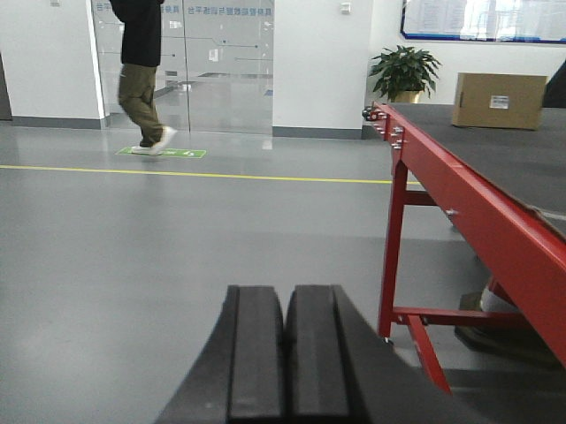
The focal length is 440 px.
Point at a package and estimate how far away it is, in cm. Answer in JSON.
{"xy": [478, 102], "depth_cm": 125.7}
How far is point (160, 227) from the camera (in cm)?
240.9
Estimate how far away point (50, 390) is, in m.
1.292
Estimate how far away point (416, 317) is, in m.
1.437
